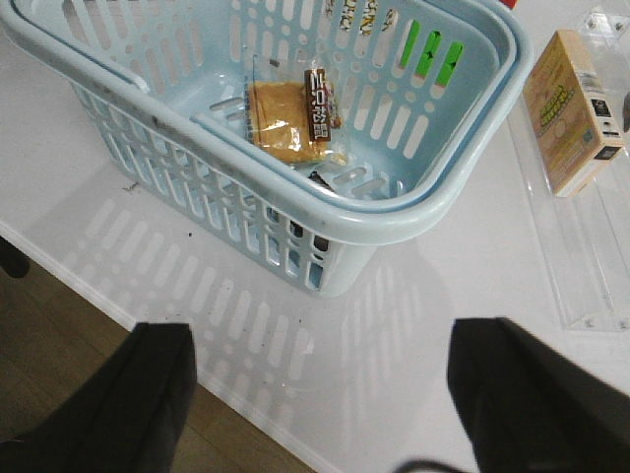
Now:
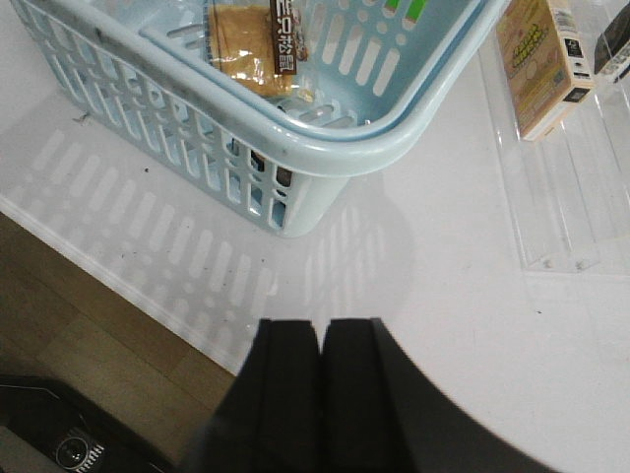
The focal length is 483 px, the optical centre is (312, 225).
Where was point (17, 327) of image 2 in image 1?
[57, 383]
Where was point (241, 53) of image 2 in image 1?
[278, 124]
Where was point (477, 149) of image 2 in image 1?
[510, 206]
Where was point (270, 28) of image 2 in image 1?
[304, 100]
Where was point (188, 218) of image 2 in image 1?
[228, 279]
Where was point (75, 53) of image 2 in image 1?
[129, 133]
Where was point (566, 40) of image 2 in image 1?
[593, 101]
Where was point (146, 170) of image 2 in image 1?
[189, 235]
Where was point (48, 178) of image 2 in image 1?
[100, 244]
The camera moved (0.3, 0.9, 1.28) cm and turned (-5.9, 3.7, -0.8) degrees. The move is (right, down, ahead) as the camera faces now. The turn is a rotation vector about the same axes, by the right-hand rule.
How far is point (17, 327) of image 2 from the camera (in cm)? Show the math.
Same point in image 1: (57, 383)
Lens distortion: small
Without the rotation = (57, 383) rotated by (5.9, -3.7, 0.8) degrees = (22, 330)
Disparity in x = 22 - 17 = 5 px, too small to triangulate
Depth ≈ 107.0 cm
